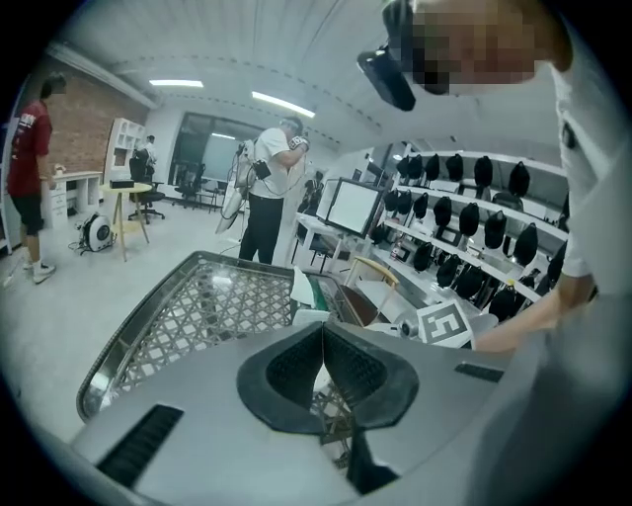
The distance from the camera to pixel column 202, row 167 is 282.5 centimeters.
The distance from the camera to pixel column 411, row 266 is 147.4 centimeters.
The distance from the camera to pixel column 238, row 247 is 201.4 centimeters.
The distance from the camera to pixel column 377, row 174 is 480.6 centimeters.
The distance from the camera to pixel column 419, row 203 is 118.3 centimeters.
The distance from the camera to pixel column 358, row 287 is 179.3 centimeters.
